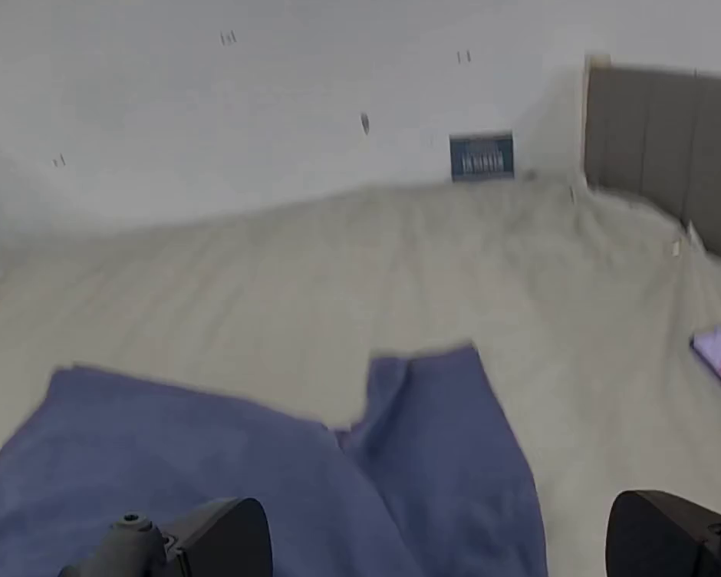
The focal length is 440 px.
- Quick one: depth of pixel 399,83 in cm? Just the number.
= 105.0
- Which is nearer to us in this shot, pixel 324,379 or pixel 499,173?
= pixel 324,379
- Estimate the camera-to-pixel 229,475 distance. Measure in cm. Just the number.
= 37.9
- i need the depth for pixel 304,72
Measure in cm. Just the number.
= 104.6
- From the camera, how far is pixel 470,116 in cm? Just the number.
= 107.8
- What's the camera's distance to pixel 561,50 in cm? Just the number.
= 97.0
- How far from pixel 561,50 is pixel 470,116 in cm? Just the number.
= 31.7
